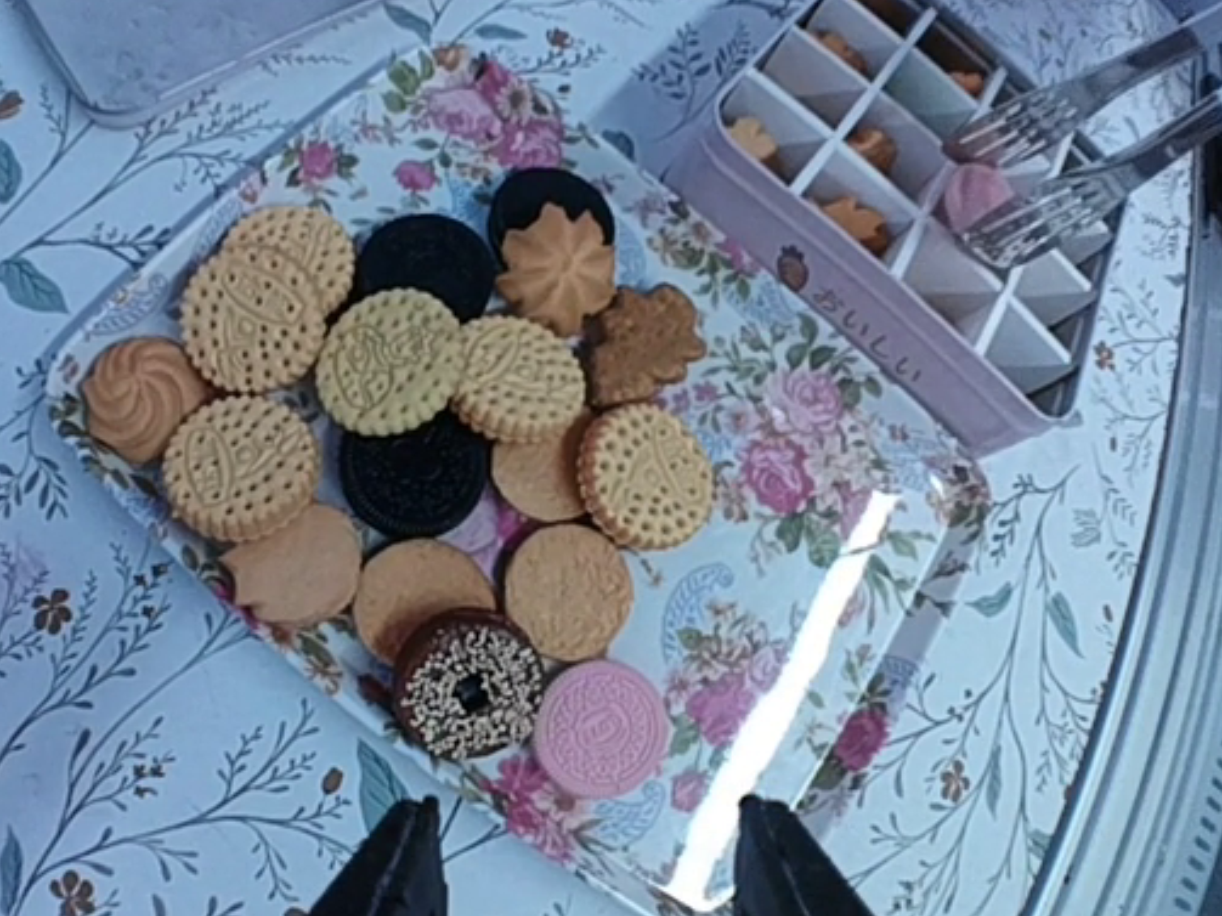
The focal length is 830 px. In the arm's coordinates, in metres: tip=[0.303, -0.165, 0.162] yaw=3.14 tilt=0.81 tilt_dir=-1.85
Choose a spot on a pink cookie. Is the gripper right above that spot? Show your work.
Pink cookie: at (603, 727)
Spot straight below the gripper: (455, 753)
Gap right in the picture ≈ 0.047 m
Gap up in the picture ≈ 0.007 m
Picture right, in the arm's axes = (cos(yaw), sin(yaw)) = (cos(3.14), sin(3.14)) = (-1.000, 0.002)
Picture up, in the arm's axes = (-sin(yaw), cos(yaw)) = (-0.002, -1.000)
Move = gap right × picture right + gap up × picture up = 0.047 × (-1.000, 0.002) + 0.007 × (-0.002, -1.000) = (-0.047, -0.007) m
Target = tip + move = (0.303, -0.165) + (-0.047, -0.007) = (0.256, -0.172) m
Distance to move = √((-0.047)² + (-0.007)²) = 0.048 m
Lined up (within 0.02 m)? 0.048 ≥ 0.02, so no
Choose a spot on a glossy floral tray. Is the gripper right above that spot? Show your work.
Glossy floral tray: at (781, 630)
Spot straight below the gripper: (455, 753)
Gap right in the picture ≈ 0.114 m
Gap up in the picture ≈ 0.038 m
Picture right, in the arm's axes = (cos(yaw), sin(yaw)) = (cos(3.14), sin(3.14)) = (-1.000, 0.002)
Picture up, in the arm's axes = (-sin(yaw), cos(yaw)) = (-0.002, -1.000)
Move = gap right × picture right + gap up × picture up = 0.114 × (-1.000, 0.002) + 0.038 × (-0.002, -1.000) = (-0.114, -0.038) m
Target = tip + move = (0.303, -0.165) + (-0.114, -0.038) = (0.189, -0.203) m
Distance to move = √((-0.114)² + (-0.038)²) = 0.120 m
Lined up (within 0.02 m)? 0.120 ≥ 0.02, so no
